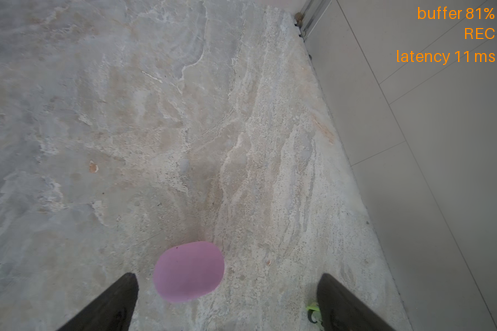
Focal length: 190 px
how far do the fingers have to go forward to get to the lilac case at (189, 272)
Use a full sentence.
Along the gripper's pointing direction, the lilac case at (189, 272) lies ahead of the fingertips by 4.4 cm.
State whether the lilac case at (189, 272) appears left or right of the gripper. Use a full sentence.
In this image, the lilac case at (189, 272) sits on the gripper's left.
